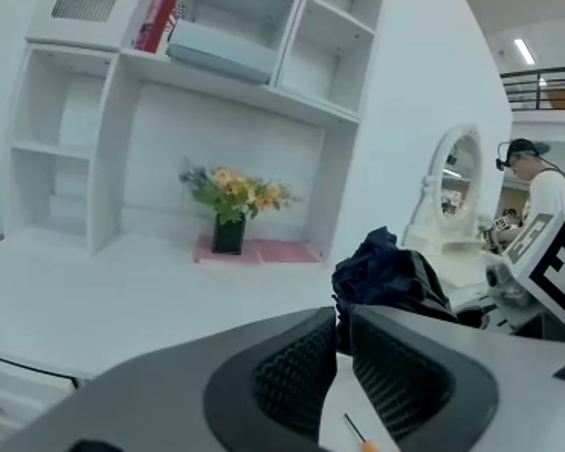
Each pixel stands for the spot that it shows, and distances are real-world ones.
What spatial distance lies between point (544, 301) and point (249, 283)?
0.59m

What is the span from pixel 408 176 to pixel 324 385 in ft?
4.01

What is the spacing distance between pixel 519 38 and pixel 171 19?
6425mm

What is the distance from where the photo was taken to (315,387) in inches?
3.68

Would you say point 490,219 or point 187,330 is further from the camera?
point 490,219

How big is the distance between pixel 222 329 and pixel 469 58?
76.61 inches

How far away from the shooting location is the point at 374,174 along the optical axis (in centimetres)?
100.3

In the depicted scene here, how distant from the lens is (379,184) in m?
1.03

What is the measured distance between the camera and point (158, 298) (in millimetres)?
477

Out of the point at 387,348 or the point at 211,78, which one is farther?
the point at 211,78

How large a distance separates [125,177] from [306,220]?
0.66 m

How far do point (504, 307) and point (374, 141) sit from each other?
961 millimetres

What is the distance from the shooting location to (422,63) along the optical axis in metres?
0.88

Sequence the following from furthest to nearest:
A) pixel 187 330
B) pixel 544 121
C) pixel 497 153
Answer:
pixel 544 121 → pixel 497 153 → pixel 187 330

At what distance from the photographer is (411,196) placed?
1.13 metres

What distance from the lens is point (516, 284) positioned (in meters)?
0.12

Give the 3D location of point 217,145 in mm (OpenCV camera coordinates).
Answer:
(-228, -266, 766)

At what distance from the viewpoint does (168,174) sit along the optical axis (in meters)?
0.75

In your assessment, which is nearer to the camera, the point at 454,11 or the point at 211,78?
the point at 211,78

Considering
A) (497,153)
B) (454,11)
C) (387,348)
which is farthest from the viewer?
(497,153)

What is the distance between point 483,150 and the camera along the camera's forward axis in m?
1.22

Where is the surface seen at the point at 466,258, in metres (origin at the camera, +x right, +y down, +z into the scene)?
(1.085, 0.232, 1.109)

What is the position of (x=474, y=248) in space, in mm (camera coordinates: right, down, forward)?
(1357, 201, 1305)
